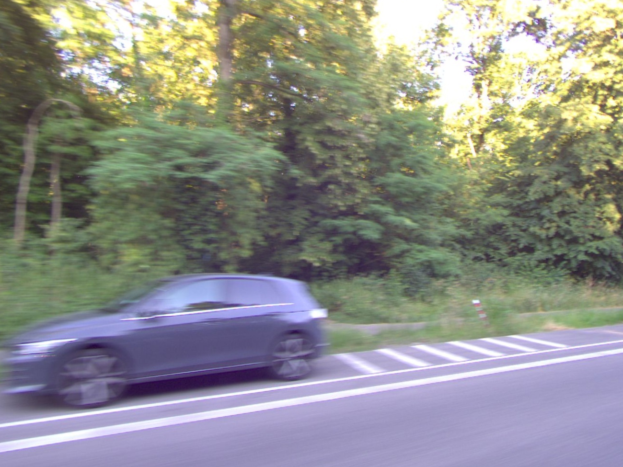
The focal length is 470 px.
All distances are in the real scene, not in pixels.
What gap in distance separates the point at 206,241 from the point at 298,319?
27.6 feet

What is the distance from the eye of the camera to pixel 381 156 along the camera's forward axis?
19.0m

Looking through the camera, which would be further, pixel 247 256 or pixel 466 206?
pixel 466 206

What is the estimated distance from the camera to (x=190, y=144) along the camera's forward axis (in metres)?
12.7

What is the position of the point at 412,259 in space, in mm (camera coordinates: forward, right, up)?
(17935, 3786, -951)

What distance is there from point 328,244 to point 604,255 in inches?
568

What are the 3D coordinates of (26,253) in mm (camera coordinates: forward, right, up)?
(12547, -7785, -523)

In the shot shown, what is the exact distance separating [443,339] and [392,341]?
42.0 inches

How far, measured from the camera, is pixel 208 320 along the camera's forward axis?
5.77m

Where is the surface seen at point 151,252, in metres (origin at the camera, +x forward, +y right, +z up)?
(13.71, -4.73, -0.53)

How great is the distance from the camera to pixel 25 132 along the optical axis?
1428cm

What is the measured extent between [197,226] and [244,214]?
58.4 inches

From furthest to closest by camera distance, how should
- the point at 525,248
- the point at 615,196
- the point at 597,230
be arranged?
the point at 597,230, the point at 525,248, the point at 615,196

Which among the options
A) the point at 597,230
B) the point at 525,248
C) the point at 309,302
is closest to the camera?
the point at 309,302

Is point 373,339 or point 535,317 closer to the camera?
point 373,339

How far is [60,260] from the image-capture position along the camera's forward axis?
11630 mm

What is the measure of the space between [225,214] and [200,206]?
0.83 meters

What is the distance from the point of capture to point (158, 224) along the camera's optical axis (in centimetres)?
1373

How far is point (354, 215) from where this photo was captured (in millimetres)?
18290

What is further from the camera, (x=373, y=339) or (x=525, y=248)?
(x=525, y=248)

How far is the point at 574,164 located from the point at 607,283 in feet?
19.9

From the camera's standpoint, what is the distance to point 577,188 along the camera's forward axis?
2393cm

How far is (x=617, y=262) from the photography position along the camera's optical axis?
27.0 meters
